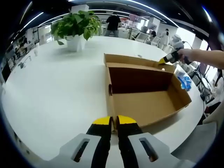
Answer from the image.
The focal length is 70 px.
Checking: how far is the surface at [136, 64] from my camera right now, in cm? Use a full sentence.
The distance between the camera and the surface at [136, 64] comes out to 36.5 cm.

Checking: how far is the white counter at [52, 87] from my camera right now, in cm? Use a full sentence.
The distance between the camera and the white counter at [52, 87] comes out to 21.5 cm.

Checking: how far is the shoe box at [147, 94] from my camera right now, in cm? Use a full sentence.
The distance between the camera and the shoe box at [147, 94] comes out to 24.7 cm.

Checking: how far is the surface at [168, 65] from my camera right now, in cm? Use a full sentence.
The distance between the camera and the surface at [168, 65] comes out to 29.0 cm.

